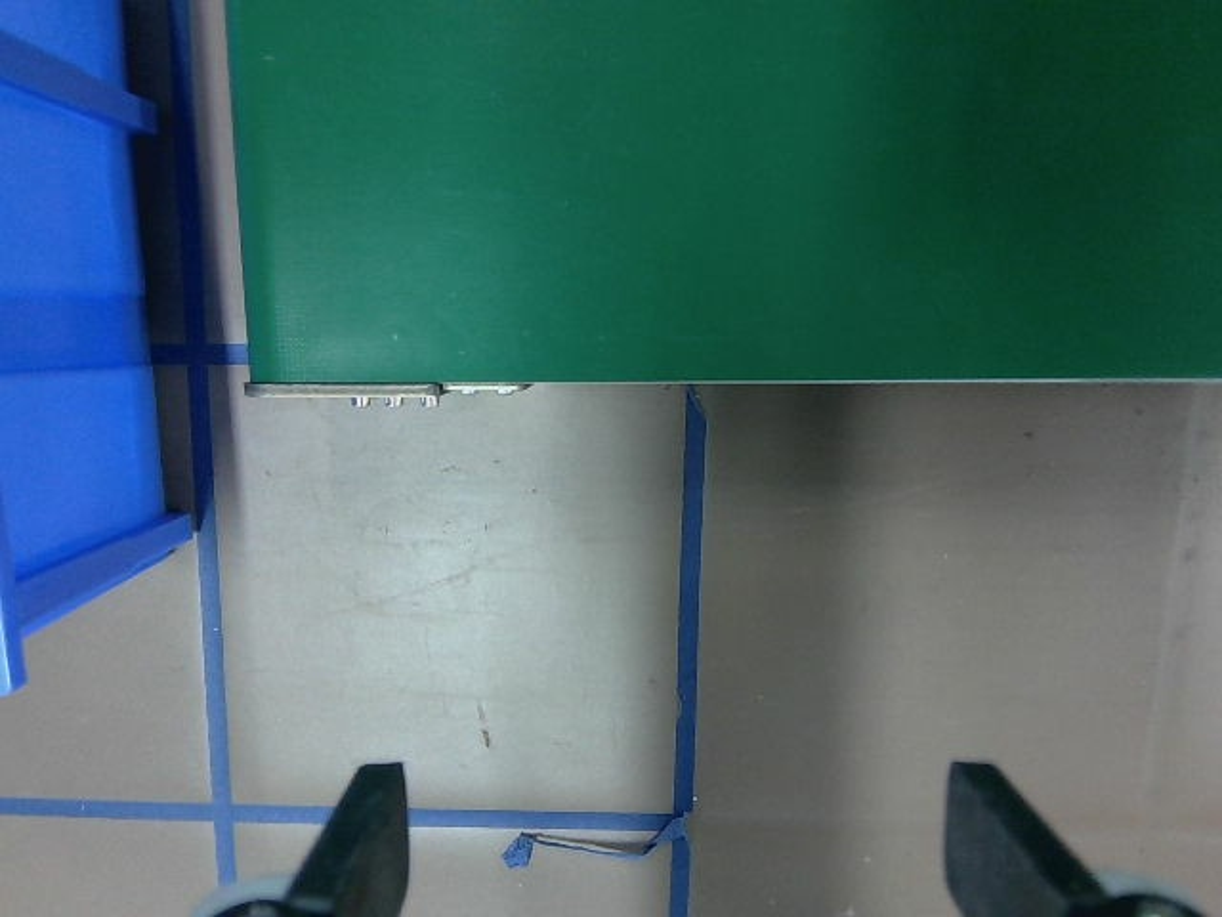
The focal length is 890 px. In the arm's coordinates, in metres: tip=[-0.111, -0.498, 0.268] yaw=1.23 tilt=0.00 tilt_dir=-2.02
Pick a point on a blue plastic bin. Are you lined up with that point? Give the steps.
Blue plastic bin: pixel (86, 520)
Spot straight below the gripper: (648, 516)
Gap right in the image ≈ -0.234 m
Gap up in the image ≈ 0.016 m
Image right, in the arm's axes = (cos(yaw), sin(yaw)) = (cos(1.23), sin(1.23)) = (0.334, 0.942)
Image up, in the arm's axes = (-sin(yaw), cos(yaw)) = (-0.942, 0.334)
Move = gap right * image right + gap up * image up = -0.234 * (0.334, 0.942) + 0.016 * (-0.942, 0.334) = (-0.093, -0.215) m
Goal = tip + move = (-0.111, -0.498) + (-0.093, -0.215) = (-0.204, -0.713) m
Distance to move = sqrt((-0.093)^2 + (-0.215)^2) = 0.234 m
Lined up (within 0.02 m)? 0.234 >= 0.02, so no
